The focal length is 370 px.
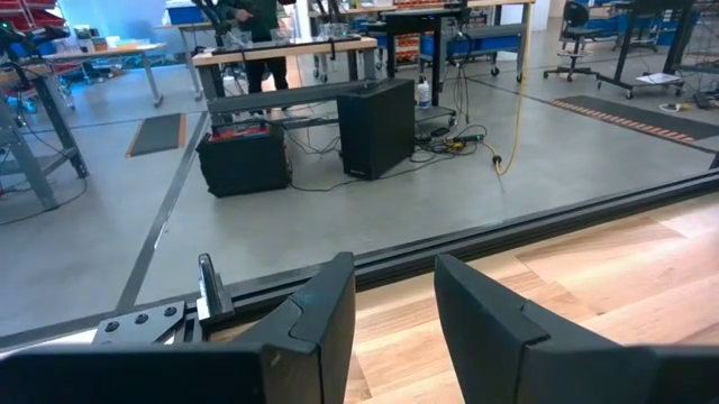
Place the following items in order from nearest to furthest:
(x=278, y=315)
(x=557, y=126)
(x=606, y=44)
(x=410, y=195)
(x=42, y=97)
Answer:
1. (x=278, y=315)
2. (x=410, y=195)
3. (x=42, y=97)
4. (x=557, y=126)
5. (x=606, y=44)

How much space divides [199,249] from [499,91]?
12.457 feet

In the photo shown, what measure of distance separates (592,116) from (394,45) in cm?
197.4

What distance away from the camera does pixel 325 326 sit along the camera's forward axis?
6.3 centimetres

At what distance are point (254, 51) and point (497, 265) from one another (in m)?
2.407

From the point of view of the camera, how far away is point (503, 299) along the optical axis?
2.96 inches

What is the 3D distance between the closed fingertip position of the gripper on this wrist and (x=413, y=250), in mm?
240

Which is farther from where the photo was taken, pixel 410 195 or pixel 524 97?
pixel 524 97

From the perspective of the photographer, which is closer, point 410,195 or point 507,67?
point 410,195

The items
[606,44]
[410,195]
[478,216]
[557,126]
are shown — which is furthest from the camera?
[606,44]

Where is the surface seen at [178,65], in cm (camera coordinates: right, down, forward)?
(-284.7, -215.8, 555.9)

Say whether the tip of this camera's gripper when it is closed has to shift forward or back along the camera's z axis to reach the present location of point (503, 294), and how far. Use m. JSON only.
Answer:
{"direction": "back", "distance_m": 0.032}

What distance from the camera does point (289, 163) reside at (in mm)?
2562

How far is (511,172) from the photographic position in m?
2.488

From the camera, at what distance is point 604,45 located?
507.2 centimetres

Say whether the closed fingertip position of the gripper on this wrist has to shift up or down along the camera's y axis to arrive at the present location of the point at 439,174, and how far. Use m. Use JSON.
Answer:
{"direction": "up", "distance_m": 0.235}

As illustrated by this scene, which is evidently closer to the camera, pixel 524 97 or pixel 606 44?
pixel 524 97

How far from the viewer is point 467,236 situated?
1.180 feet

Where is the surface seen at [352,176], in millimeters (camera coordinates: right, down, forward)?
(-76, -205, 2597)

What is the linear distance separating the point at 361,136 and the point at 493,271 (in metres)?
2.105

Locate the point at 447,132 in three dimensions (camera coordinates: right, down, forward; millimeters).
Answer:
(742, -636, 3181)

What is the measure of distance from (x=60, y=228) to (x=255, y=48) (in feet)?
5.485

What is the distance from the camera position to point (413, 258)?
1.097 ft

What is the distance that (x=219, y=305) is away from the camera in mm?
281

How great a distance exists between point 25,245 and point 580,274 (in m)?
2.820

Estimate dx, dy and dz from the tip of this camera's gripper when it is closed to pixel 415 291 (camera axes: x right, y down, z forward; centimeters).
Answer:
(3.5, 5.5, 20.7)

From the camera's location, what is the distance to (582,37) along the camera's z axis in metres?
4.486
